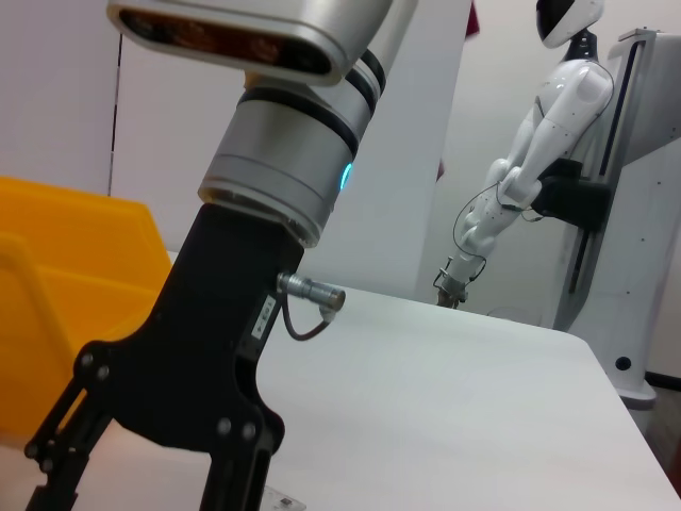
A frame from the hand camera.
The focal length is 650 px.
The surface at (635, 125) is how far from the surface at (645, 129) (metres)?
Answer:
0.03m
Compute the depth of the surface at (201, 355) in camera coordinates. Measure in metres.
Answer:
0.23m
What distance is the surface at (605, 133) from the camera at (metres)?
Answer:
1.90m
What's the camera's distance to the surface at (324, 236) (metres)?
Answer:
0.80m
I want to know how far the surface at (635, 125) is from the camera. Measure in metres.
Answer:
1.87m
Of the surface at (236, 243) and the surface at (645, 129), which lies nearer to the camera?
Answer:
The surface at (236, 243)
What distance is the surface at (661, 430) from the camera at (metres)?
Answer:
2.48m
